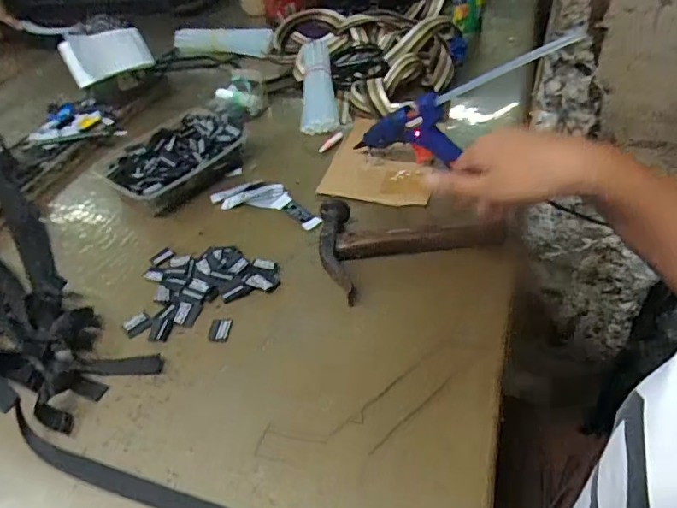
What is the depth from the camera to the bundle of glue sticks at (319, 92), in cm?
71.7
